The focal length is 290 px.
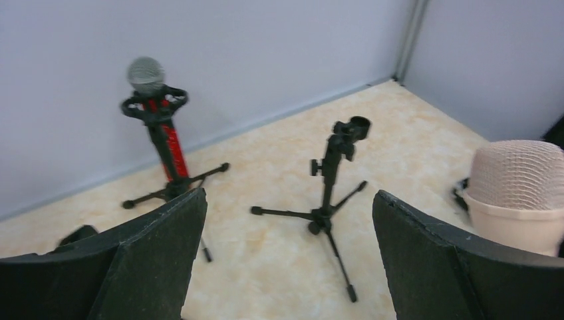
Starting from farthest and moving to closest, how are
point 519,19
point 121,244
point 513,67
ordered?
point 513,67 > point 519,19 > point 121,244

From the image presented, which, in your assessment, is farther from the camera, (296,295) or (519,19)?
(519,19)

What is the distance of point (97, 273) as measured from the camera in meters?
0.067

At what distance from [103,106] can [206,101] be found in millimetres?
182

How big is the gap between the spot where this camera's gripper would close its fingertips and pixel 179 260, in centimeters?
5.9

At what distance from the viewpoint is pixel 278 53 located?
60.4 centimetres

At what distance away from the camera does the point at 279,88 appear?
667 mm

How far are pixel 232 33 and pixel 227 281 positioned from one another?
1.389 ft

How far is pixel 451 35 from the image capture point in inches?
26.71

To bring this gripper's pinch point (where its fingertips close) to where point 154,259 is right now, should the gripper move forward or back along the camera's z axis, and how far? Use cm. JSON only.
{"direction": "back", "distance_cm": 5.5}

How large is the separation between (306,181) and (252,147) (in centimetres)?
14.7

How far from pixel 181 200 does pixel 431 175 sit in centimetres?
53.5

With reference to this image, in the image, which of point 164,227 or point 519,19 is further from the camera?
point 519,19

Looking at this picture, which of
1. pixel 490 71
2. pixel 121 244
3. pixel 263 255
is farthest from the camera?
pixel 490 71

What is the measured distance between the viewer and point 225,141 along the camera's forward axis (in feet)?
2.049

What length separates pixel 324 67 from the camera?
69.9 cm

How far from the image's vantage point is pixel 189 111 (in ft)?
1.917

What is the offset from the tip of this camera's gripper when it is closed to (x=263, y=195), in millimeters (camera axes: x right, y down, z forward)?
(-43, 45, 372)

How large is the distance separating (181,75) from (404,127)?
0.487 metres

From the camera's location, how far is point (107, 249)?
73 mm

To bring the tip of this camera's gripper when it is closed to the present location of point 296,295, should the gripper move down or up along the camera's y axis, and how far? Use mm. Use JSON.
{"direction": "down", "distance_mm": 169}

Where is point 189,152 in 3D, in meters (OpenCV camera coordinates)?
(-0.209, -0.017, 0.621)

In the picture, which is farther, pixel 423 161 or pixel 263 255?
pixel 423 161

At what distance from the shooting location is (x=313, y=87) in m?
0.723

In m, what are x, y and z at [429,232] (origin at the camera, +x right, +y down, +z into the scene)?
(0.045, 0.023, 0.090)

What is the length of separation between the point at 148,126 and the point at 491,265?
0.379 m

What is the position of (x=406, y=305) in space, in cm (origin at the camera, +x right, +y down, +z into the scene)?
(4.4, 5.3, 10.5)
